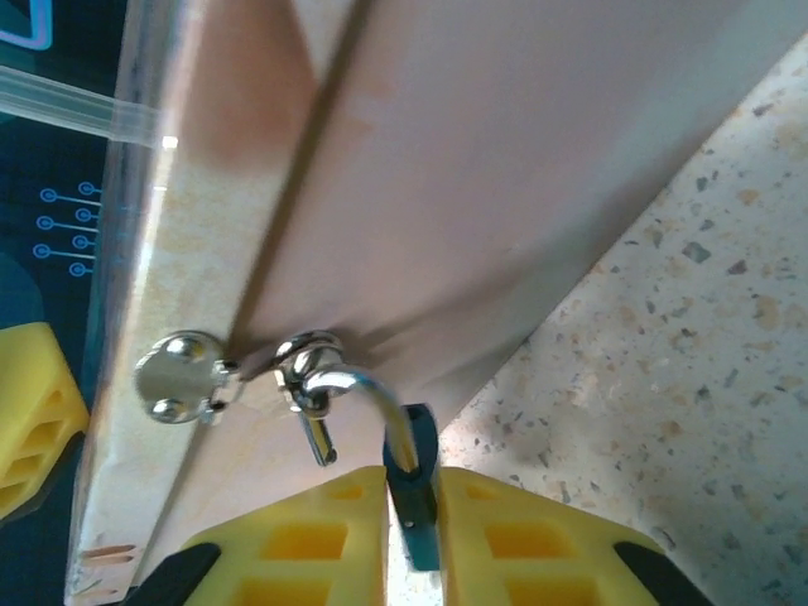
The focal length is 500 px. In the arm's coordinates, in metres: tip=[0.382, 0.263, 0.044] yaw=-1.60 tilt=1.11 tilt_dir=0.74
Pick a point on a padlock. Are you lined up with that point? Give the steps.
Padlock: pixel (419, 445)
Where the gripper would land if it went straight down: (413, 491)
Error right in the picture ≈ 0.000 m
Error up in the picture ≈ 0.009 m
Picture right, in the arm's axes = (cos(yaw), sin(yaw)) = (cos(-1.60), sin(-1.60)) = (-0.029, -1.000)
Picture up, in the arm's axes = (-sin(yaw), cos(yaw)) = (1.000, -0.029)
Move = error right · picture right + error up · picture up = 0.000 · (-0.029, -1.000) + 0.009 · (1.000, -0.029) = (0.009, 0.000) m
Target = tip + move = (0.382, 0.263) + (0.009, 0.000) = (0.391, 0.263) m
Distance to move = √(0.009² + 0.000²) = 0.009 m
Lined up (within 0.02 m)? 0.009 < 0.02, so yes
